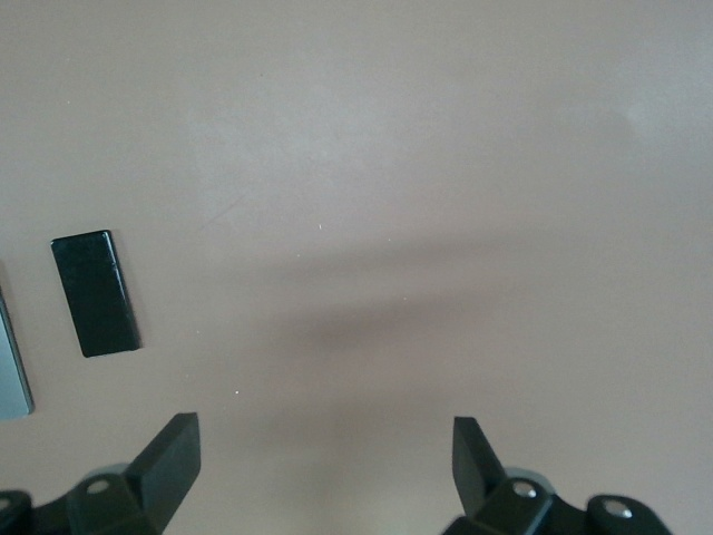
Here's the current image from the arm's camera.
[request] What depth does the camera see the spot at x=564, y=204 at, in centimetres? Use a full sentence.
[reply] The spot at x=564, y=204 is at a depth of 55.6 centimetres.
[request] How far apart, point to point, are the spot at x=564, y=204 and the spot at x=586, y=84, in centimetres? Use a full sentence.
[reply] The real-world distance between the spot at x=564, y=204 and the spot at x=586, y=84 is approximately 15.0 centimetres.
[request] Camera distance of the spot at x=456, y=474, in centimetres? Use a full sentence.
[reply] The spot at x=456, y=474 lies at roughly 14.4 centimetres from the camera.
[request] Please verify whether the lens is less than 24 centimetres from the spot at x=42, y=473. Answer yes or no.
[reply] no
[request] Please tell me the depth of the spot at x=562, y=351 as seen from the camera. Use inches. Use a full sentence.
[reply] The spot at x=562, y=351 lies at roughly 23.2 inches from the camera.
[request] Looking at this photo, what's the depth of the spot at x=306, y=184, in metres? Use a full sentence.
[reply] The depth of the spot at x=306, y=184 is 0.539 metres.
